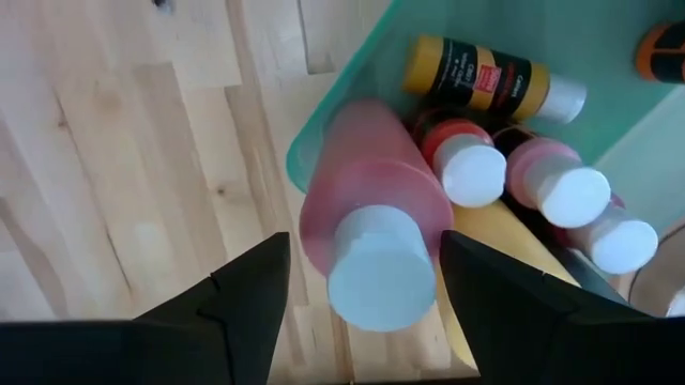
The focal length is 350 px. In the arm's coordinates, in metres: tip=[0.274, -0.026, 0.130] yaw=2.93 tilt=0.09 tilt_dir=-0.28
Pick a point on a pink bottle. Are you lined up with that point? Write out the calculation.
Pink bottle: at (369, 229)
Spot straight below the gripper: (374, 249)
Gap right in the image ~ -0.001 m
Gap up in the image ~ 0.016 m
Image right, in the arm's axes = (cos(yaw), sin(yaw)) = (cos(2.93), sin(2.93)) = (-0.978, 0.210)
Image up, in the arm's axes = (-sin(yaw), cos(yaw)) = (-0.210, -0.978)
Move = gap right * image right + gap up * image up = -0.001 * (-0.978, 0.210) + 0.016 * (-0.210, -0.978) = (-0.002, -0.016) m
Target = tip + move = (0.274, -0.026) + (-0.002, -0.016) = (0.272, -0.042) m
Length of the move = sqrt((-0.002)**2 + (-0.016)**2) = 0.016 m
Lined up (within 0.02 m)? 0.016 < 0.02, so yes
